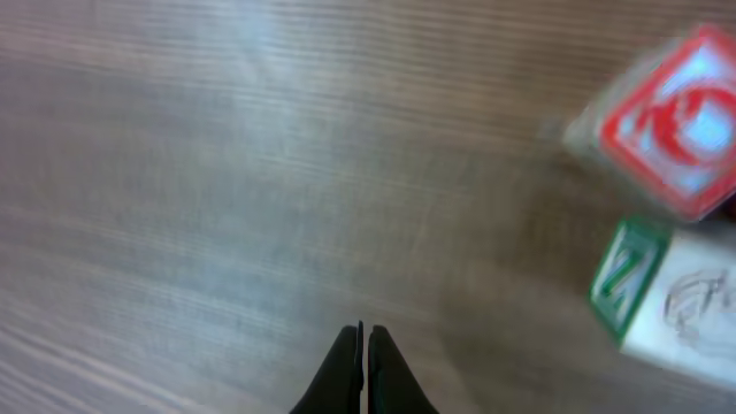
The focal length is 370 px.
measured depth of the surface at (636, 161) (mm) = 83
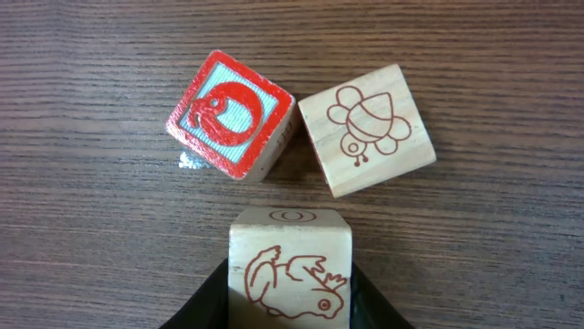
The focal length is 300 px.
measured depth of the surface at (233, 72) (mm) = 88
